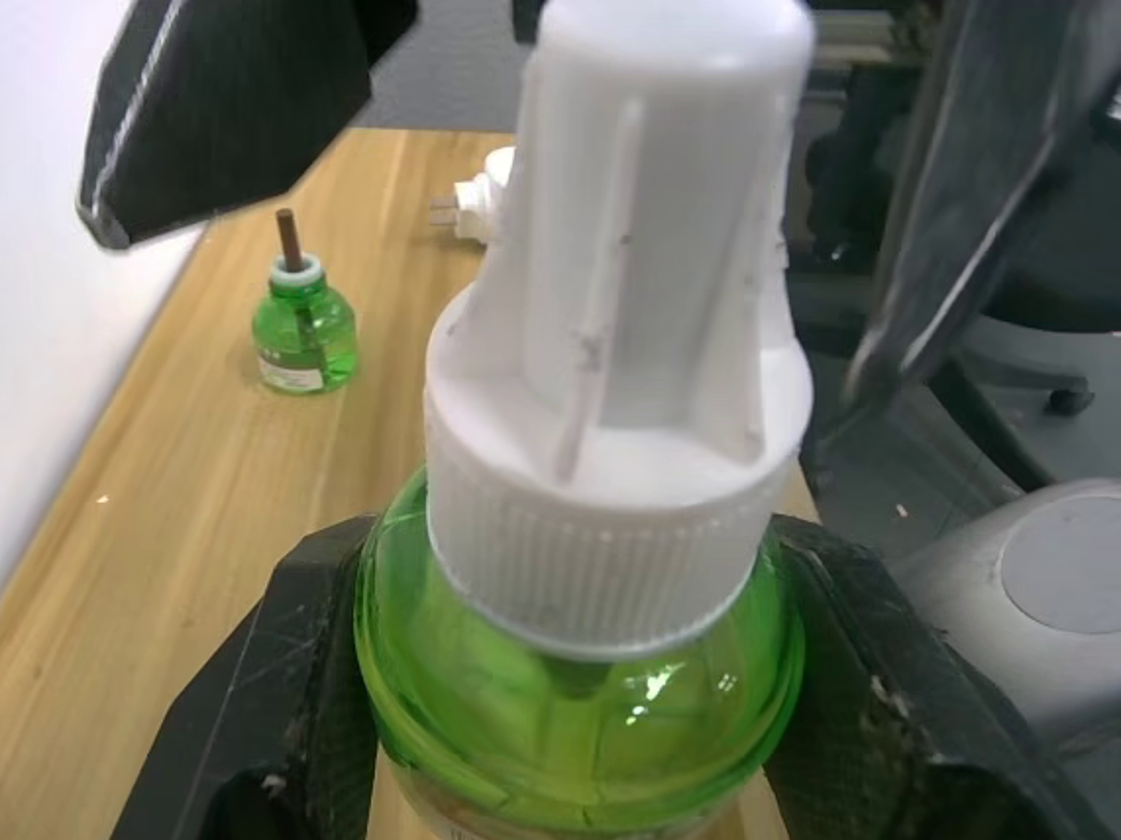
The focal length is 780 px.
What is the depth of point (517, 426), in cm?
5.5
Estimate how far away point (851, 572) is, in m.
0.073
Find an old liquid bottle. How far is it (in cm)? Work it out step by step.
Position in the image: (301, 328)
Edge pixels: (262, 301), (346, 301)
Span in the image = 346 − 262 = 84 px
Real span ≈ 3.4 cm
Distance from the camera = focal length × real span / span in the image = 780 × 3.4 / 84 = 31.6 cm
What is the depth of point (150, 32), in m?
0.074
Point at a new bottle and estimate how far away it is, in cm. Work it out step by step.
Position in the image: (574, 685)
Edge pixels: (426, 435), (795, 446)
Span in the image = √((795 − 426)² + (446 − 435)²) = 369 px
Real span ≈ 2.7 cm
Distance from the camera = focal length × real span / span in the image = 780 × 2.7 / 369 = 5.7 cm
